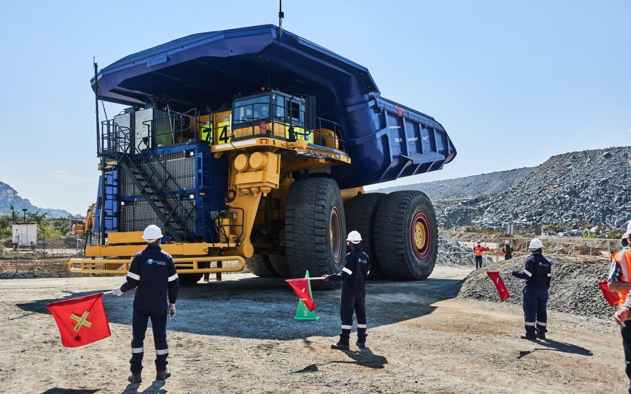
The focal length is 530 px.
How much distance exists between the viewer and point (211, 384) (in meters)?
4.75

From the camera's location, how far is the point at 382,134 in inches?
512

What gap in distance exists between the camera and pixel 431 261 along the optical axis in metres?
15.1

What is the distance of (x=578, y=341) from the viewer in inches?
281

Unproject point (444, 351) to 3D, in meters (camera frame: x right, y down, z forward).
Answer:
(1.50, 1.79, 6.22)

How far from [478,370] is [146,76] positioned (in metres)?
9.00

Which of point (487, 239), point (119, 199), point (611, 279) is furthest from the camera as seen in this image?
point (487, 239)

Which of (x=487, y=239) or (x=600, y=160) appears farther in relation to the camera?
(x=600, y=160)

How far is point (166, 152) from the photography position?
1039 centimetres

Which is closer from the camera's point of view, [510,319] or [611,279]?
[611,279]

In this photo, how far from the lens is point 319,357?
5793 millimetres

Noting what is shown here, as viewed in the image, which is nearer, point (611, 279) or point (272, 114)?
point (611, 279)

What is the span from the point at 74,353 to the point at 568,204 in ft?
184

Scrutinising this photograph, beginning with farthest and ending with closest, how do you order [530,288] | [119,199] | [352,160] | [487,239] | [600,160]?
1. [600,160]
2. [487,239]
3. [352,160]
4. [119,199]
5. [530,288]

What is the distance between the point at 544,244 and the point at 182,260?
30.0 metres

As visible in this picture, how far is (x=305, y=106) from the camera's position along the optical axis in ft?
36.2

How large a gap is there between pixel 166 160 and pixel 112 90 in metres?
2.68

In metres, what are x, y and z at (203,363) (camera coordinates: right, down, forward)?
(-1.14, 1.70, 5.46)

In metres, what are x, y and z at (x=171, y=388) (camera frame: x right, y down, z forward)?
(-1.25, 1.66, 4.64)

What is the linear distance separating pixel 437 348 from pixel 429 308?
10.6 ft

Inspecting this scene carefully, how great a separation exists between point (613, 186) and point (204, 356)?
5915 centimetres

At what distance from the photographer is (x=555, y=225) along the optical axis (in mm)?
49375

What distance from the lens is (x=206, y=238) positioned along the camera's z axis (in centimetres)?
993
